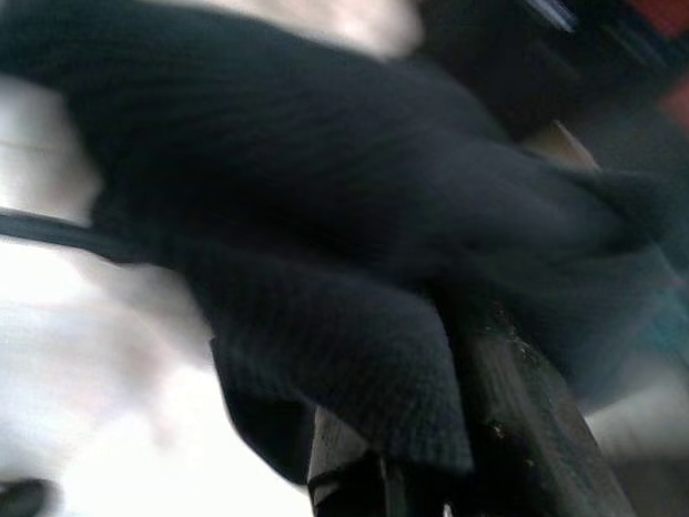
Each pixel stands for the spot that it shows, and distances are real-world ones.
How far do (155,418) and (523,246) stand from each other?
0.758 meters

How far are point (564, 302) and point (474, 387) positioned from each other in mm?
36

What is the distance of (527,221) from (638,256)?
30 mm

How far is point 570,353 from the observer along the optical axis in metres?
0.082

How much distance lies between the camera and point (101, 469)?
662mm

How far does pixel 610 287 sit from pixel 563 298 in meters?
0.013

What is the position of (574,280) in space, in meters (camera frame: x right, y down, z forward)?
(0.043, 0.004, 0.084)

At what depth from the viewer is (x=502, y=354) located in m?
0.059

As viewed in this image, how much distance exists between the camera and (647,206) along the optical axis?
9.8cm

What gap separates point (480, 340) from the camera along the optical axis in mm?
60

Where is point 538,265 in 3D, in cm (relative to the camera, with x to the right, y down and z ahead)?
(3.5, 0.1, 8.2)

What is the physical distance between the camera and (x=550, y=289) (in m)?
0.081

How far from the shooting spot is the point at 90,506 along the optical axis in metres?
0.645

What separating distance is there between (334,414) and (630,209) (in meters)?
0.081

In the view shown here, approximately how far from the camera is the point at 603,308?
84mm

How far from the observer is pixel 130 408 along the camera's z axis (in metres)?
0.698

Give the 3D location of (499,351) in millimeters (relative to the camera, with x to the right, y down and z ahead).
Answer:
(21, 12, 59)
